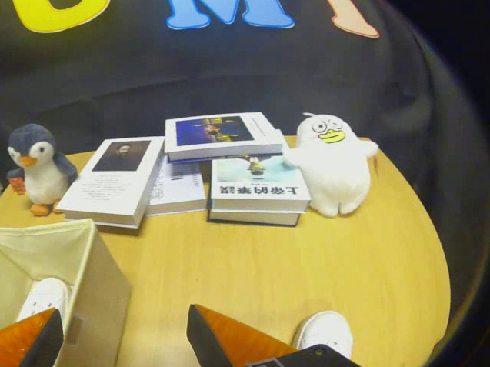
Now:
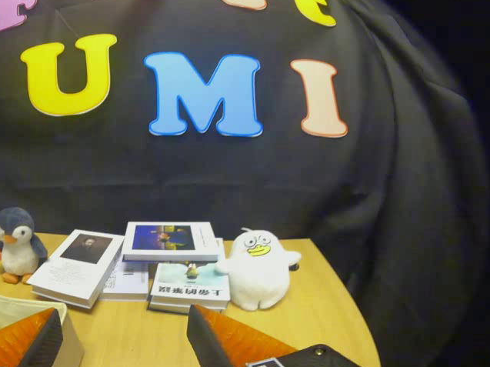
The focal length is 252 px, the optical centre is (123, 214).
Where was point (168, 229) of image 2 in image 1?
[215, 121]
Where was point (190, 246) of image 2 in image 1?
[246, 136]
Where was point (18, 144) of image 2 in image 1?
[22, 70]
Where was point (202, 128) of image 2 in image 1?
[228, 19]
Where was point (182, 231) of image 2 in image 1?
[232, 122]
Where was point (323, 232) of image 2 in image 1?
[381, 133]
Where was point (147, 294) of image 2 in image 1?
[205, 199]
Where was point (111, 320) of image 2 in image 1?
[164, 241]
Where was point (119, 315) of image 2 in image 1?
[173, 233]
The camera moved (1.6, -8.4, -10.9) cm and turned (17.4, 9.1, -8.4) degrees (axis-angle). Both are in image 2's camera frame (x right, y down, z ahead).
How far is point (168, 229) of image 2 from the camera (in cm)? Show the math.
Match in image 1: (215, 121)
Lens distortion: too large to triangulate
Depth ≈ 70.1 cm
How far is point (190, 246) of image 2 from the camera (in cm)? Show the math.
Match in image 1: (246, 136)
Lens distortion: too large to triangulate
Depth ≈ 61.4 cm
